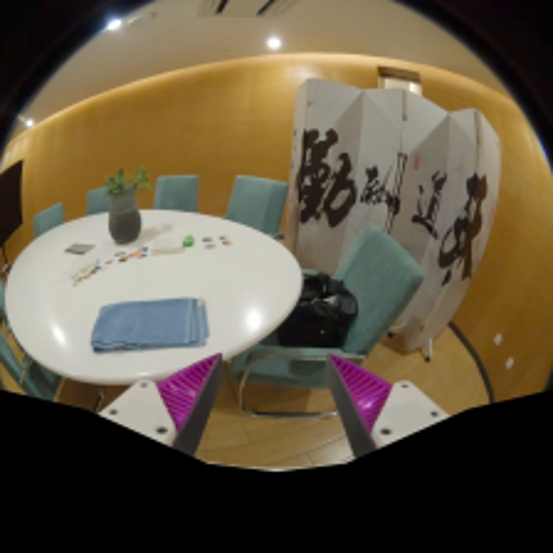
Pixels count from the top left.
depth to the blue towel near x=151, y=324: 0.51 meters
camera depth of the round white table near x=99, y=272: 0.70 meters
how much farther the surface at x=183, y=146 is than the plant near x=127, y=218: 1.63 meters
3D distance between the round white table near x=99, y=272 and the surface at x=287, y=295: 0.81 meters
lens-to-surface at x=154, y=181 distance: 2.69 meters
